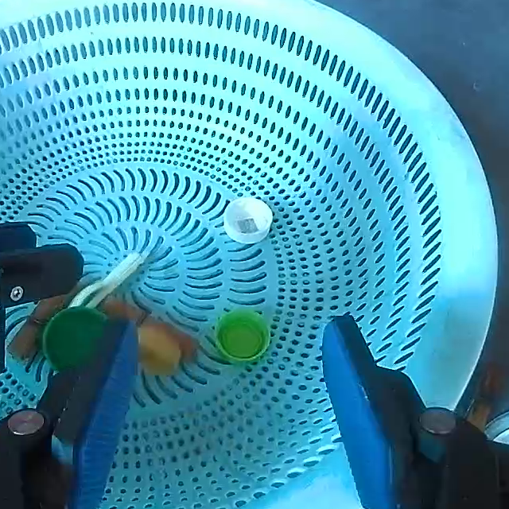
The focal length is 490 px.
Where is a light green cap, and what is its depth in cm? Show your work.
Location: (242, 336)
Endpoints: (214, 336), (270, 336)
Span in the image = 270 - 214 = 56 px
Physical span ~ 3.0 cm
Depth = focal length * physical span / span in the image = 490 * 3.0 / 56 = 26.2 cm
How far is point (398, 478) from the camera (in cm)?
6.8
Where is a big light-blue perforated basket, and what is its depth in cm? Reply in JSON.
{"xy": [390, 109], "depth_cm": 24.0}
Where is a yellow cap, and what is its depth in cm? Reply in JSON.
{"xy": [161, 347], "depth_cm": 24.9}
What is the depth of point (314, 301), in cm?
26.3
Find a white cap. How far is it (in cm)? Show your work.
Location: (248, 220)
Endpoints: (225, 210), (270, 230)
Span in the image = sqrt((270 - 225)**2 + (230 - 210)**2) = 49 px
Physical span ~ 3.0 cm
Depth = focal length * physical span / span in the image = 490 * 3.0 / 49 = 30.0 cm
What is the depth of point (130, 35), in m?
0.32
